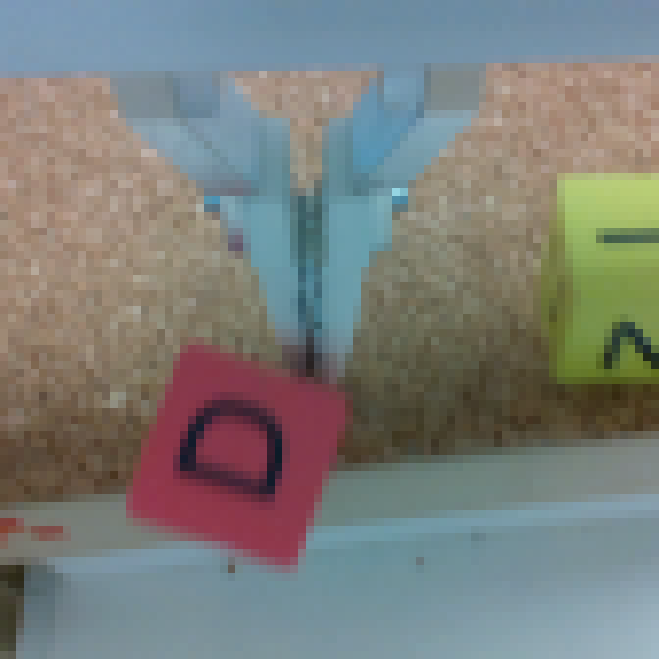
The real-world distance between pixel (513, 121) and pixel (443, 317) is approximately seventy-one millimetres.
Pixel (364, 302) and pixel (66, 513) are ninety-one millimetres apart.
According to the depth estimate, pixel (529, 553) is two hundred eighty-seven millimetres from the camera.
